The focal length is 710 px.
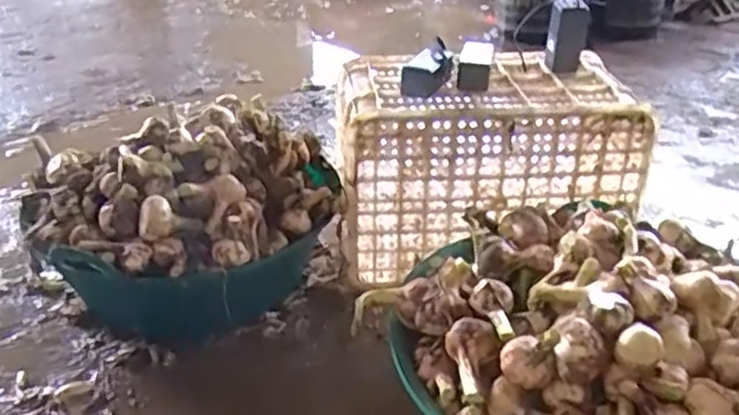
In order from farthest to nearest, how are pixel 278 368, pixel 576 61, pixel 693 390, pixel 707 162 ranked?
pixel 707 162 → pixel 576 61 → pixel 278 368 → pixel 693 390

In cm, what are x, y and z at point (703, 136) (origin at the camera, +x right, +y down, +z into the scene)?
(92.5, -19.6, 197.6)

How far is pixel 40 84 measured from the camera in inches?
94.31

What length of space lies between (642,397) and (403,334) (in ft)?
0.95

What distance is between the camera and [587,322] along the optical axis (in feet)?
2.43

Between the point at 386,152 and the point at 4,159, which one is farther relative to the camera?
the point at 4,159

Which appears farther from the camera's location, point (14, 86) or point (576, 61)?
point (14, 86)

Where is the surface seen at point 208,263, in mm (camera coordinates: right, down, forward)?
(-241, 83, 1066)

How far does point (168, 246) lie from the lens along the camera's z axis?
1046 millimetres

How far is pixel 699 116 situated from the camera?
2.14m

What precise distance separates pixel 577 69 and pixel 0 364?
1087 millimetres

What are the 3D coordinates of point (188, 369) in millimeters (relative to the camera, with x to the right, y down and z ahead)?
(-281, 252, 1110)

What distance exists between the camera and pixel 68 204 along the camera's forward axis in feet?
3.69

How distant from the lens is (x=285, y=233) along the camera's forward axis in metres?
1.12

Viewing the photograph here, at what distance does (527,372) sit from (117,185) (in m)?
0.70

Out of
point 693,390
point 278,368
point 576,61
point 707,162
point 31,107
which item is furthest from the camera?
point 31,107

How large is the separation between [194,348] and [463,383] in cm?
55.4

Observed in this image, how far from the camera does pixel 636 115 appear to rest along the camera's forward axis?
1151 mm

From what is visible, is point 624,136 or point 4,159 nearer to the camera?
point 624,136

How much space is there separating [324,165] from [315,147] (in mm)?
41

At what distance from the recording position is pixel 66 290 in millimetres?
1300

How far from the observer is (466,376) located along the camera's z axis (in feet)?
2.59

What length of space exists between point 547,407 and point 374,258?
547 mm
